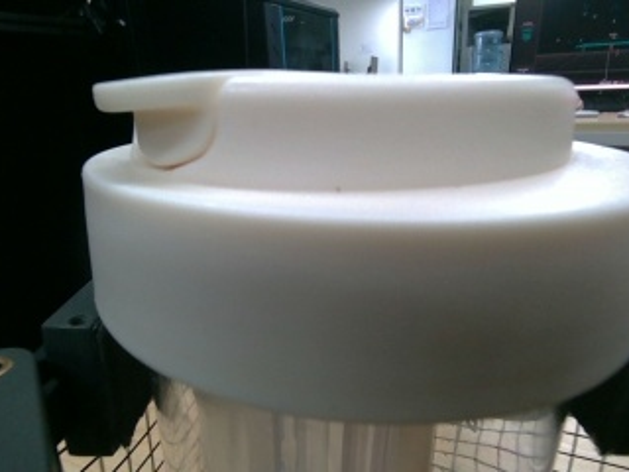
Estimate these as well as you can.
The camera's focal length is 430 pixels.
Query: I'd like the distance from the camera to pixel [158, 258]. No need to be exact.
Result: It's 2 in away.
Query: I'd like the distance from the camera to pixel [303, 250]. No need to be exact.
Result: It's 2 in away.
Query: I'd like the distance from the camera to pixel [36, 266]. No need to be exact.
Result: It's 42 in away.
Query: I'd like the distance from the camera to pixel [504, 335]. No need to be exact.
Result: It's 2 in away.
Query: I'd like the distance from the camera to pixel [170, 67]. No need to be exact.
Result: It's 49 in away.
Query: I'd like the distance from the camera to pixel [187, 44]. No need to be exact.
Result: It's 47 in away.
